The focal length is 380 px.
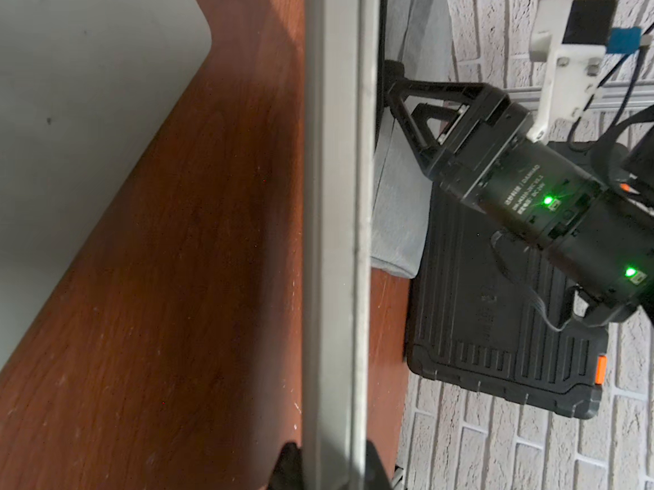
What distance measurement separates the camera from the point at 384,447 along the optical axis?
24.44 inches

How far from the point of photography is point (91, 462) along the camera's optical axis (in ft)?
0.537

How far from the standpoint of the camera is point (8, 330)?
129 millimetres

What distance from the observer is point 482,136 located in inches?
10.39

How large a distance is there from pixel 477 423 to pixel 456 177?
0.619 m

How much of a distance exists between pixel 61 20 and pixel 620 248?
12.01 inches

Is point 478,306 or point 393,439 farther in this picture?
point 393,439

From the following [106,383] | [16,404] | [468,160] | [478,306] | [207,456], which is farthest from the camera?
[478,306]

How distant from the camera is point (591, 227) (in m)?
0.243

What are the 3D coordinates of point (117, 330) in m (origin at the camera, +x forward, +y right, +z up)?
(0.166, -0.090, -0.034)

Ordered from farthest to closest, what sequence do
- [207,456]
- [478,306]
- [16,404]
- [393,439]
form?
[393,439] > [478,306] > [207,456] > [16,404]

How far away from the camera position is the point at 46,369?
5.61 inches

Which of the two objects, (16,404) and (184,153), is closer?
(16,404)

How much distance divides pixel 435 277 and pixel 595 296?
0.377 m

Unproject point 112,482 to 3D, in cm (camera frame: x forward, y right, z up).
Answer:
(17.3, -9.6, -10.0)

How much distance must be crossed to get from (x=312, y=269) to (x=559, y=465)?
2.659 feet

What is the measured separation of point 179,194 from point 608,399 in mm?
768

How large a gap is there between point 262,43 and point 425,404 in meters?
0.729

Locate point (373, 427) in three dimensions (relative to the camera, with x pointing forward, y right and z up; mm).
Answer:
(551, 67, -247)

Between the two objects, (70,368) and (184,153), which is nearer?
(70,368)

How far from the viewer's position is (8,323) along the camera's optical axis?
0.421 ft

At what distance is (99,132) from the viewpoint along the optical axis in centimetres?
14.4

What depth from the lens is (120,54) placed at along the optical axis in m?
0.147
